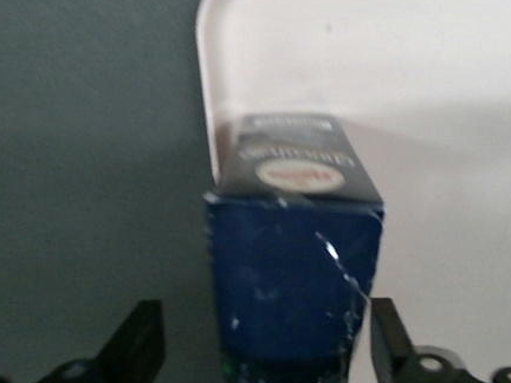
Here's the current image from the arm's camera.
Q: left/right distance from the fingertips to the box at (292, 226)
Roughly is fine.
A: right by 1 cm
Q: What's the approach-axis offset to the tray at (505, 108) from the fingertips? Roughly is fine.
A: 5 cm
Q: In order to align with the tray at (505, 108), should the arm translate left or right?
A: right
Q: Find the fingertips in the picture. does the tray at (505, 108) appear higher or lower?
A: higher
